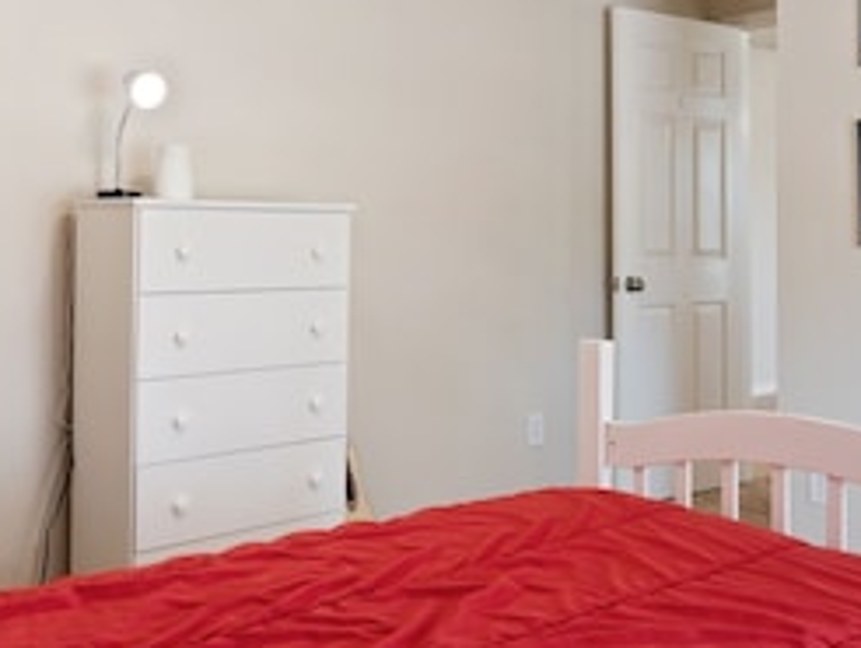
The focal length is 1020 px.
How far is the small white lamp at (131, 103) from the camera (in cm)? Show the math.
Opposite edges: (151, 70), (108, 197)
Physical span ≈ 37.4 cm
Span in pixels = √((151 - 108)² + (197 - 70)²) = 134 px
Depth = focal length × physical span / span in pixels = 1020 × 37.4 / 134 = 284.7 cm
